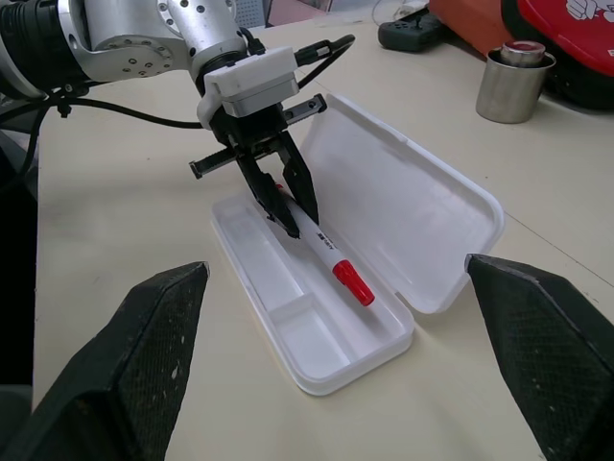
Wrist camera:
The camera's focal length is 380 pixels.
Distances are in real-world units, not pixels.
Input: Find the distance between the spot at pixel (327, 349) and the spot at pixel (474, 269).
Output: ~173 millimeters
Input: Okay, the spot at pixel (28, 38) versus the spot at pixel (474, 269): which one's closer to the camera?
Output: the spot at pixel (474, 269)
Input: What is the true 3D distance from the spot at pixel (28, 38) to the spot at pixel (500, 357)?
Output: ~341 millimeters
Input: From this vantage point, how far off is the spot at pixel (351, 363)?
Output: ~240 millimeters
